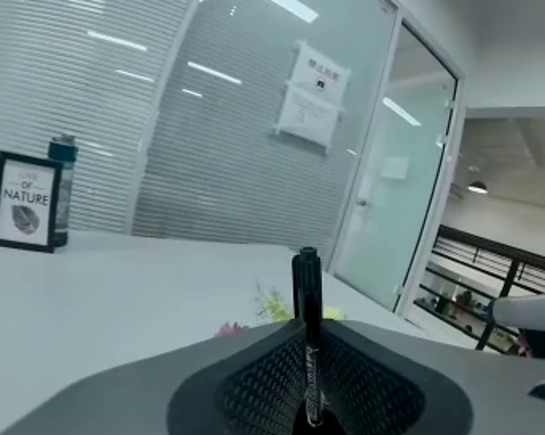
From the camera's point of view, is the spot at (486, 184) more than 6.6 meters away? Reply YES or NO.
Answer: NO.
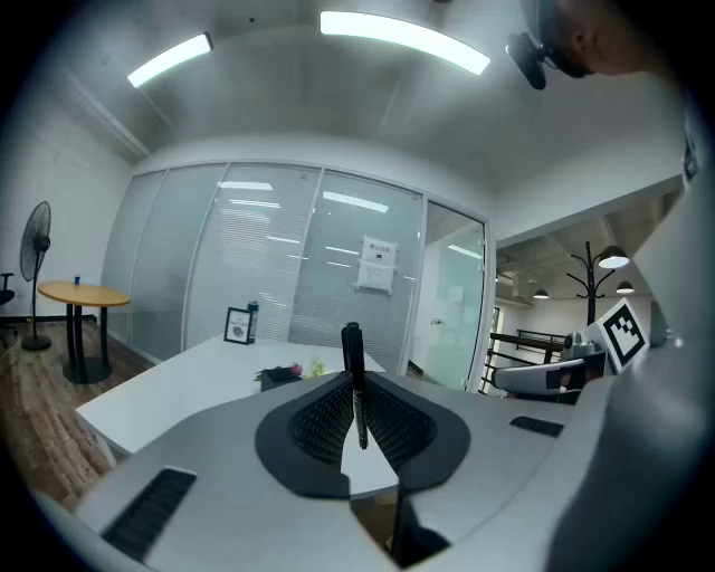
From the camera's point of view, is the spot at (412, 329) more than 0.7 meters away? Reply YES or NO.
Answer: YES.
